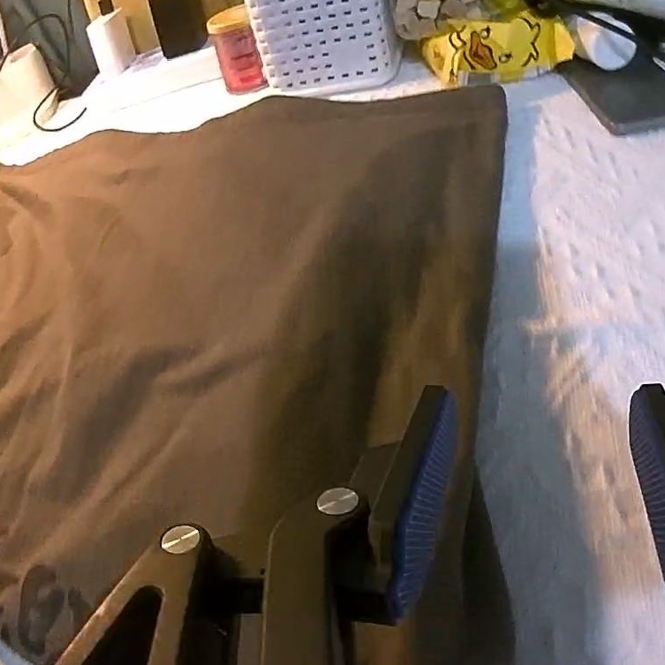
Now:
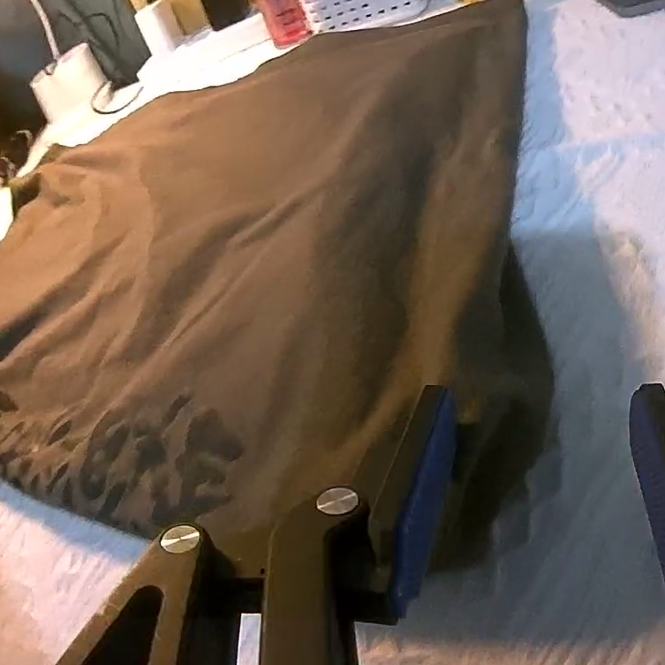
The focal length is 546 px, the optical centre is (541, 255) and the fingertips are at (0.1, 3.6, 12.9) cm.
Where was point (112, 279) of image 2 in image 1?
[34, 375]
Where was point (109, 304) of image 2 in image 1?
[31, 407]
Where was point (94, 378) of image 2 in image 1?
[20, 500]
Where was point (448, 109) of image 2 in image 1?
[410, 243]
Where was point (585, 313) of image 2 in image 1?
[550, 554]
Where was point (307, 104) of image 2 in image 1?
[257, 188]
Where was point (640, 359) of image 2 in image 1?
[605, 615]
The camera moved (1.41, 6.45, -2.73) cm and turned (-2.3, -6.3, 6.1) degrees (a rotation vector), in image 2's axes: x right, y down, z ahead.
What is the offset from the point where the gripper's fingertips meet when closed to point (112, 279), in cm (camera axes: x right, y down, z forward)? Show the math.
Match in image 1: (34, 375)
Lens distortion: too large to triangulate
Depth by eye ≈ 23.6 cm
Right of the camera ≈ -24.0 cm
Down from the camera ≈ 1.4 cm
From the fingertips = (right, down, depth) - fingertips = (-24.0, 1.4, 23.6) - (0.1, 3.6, 12.9) = (-24.1, -2.2, 10.7) cm
Is that point where the fingertips would close? no
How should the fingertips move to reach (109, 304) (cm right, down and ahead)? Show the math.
Match in image 1: (31, 407)
Lens distortion: too large to triangulate
Depth by eye ≈ 22.3 cm
Right of the camera ≈ -23.1 cm
Down from the camera ≈ 2.6 cm
From the fingertips = (right, down, depth) - fingertips = (-23.1, 2.6, 22.3) - (0.1, 3.6, 12.9) = (-23.2, -1.0, 9.4) cm
Is that point where the fingertips would close? no
